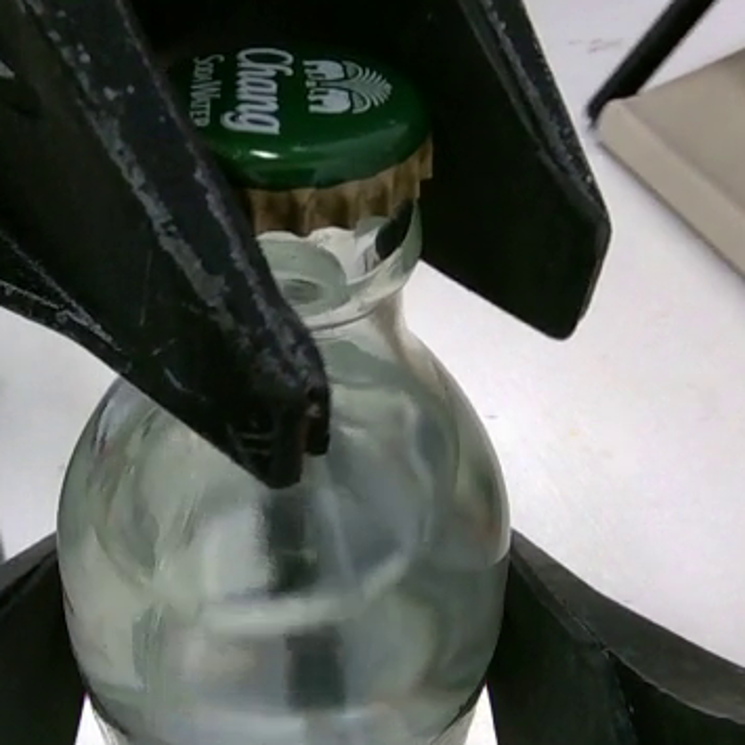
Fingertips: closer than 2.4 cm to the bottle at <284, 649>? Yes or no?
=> No.
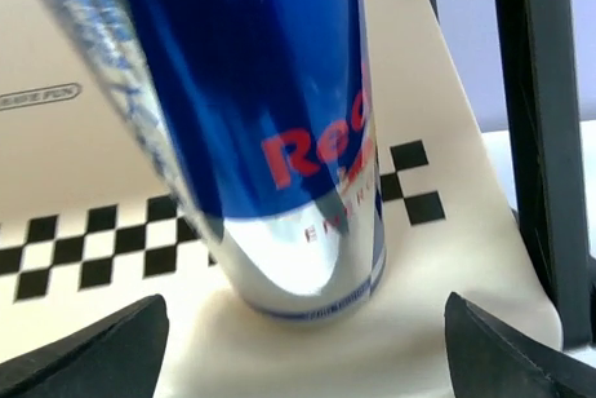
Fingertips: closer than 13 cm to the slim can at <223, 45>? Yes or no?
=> Yes.
